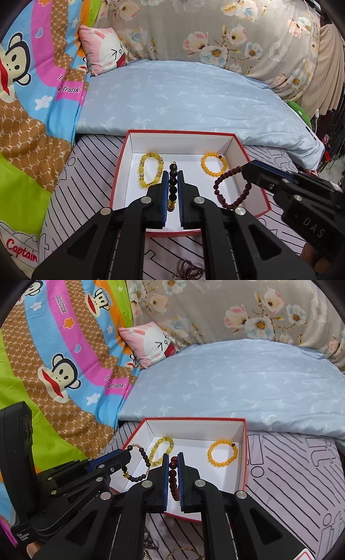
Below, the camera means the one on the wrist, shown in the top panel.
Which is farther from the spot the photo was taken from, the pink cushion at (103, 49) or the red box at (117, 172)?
pink cushion

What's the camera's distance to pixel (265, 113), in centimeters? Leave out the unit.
49.0

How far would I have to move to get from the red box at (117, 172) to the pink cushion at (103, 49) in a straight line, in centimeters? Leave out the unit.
74.6

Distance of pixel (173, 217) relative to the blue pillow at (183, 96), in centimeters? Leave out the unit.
38.5

